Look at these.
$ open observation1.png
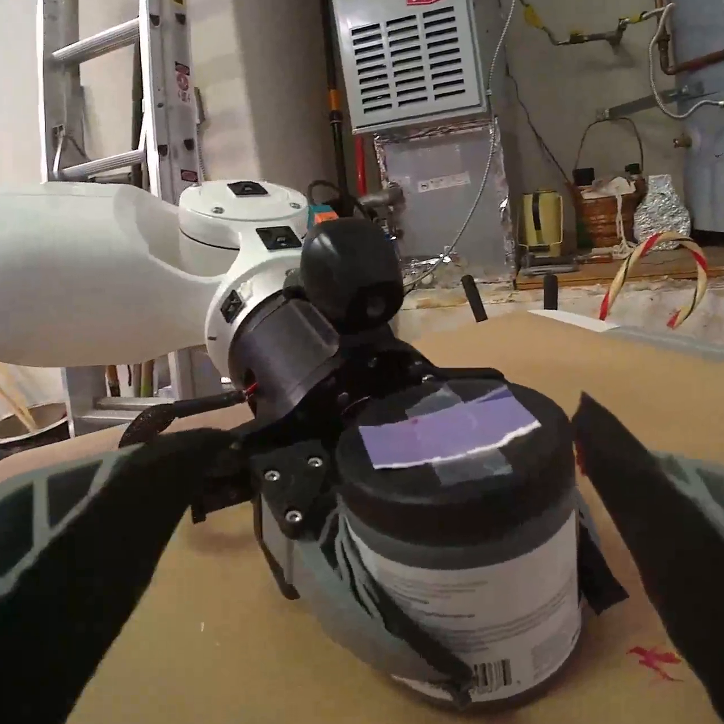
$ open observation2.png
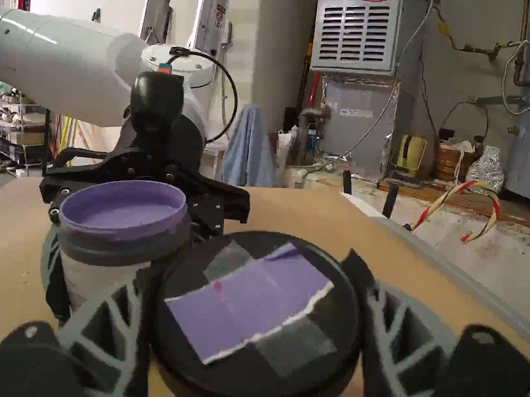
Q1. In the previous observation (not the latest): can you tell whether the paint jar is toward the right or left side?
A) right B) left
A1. A

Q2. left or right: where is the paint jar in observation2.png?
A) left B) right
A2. A

